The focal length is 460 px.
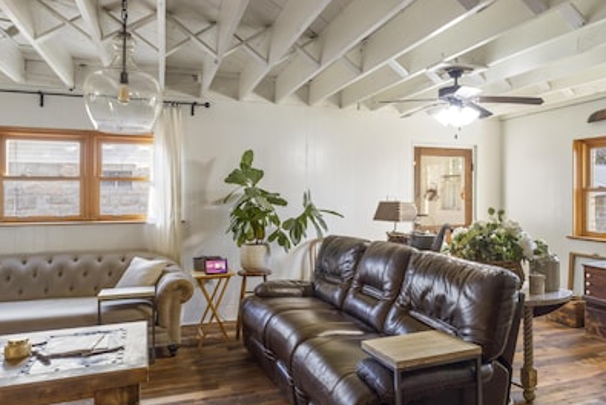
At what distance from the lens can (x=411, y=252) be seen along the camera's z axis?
317 cm

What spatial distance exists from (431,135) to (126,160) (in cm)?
372

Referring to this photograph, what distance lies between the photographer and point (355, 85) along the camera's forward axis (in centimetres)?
512

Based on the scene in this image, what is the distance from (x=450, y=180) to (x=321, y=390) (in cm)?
444

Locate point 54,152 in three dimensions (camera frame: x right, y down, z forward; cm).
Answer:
(-248, -51, 481)

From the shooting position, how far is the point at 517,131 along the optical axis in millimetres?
5966

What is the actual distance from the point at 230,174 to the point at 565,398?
11.8 ft

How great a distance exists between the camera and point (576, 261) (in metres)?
5.17

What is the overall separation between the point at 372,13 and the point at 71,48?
2929mm

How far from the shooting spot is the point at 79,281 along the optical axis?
14.8 feet

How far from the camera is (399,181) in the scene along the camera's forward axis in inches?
228

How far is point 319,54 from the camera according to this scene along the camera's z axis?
3676 millimetres

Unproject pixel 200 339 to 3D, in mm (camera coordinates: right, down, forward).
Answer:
(-944, 1279, 4412)

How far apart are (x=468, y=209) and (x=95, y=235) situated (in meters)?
4.60

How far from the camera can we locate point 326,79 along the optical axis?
4.80 metres

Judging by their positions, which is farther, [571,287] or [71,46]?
[571,287]

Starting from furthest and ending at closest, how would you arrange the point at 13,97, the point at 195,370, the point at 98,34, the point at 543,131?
the point at 543,131 > the point at 13,97 > the point at 195,370 > the point at 98,34

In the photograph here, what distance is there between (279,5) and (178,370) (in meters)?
2.90

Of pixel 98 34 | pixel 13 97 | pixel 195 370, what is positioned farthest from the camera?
pixel 13 97

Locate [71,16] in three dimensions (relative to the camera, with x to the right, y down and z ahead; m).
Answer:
(-1.68, -1.37, 3.46)

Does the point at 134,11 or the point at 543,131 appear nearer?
the point at 134,11

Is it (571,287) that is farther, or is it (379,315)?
(571,287)

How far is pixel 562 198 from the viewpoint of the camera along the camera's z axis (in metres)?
5.32
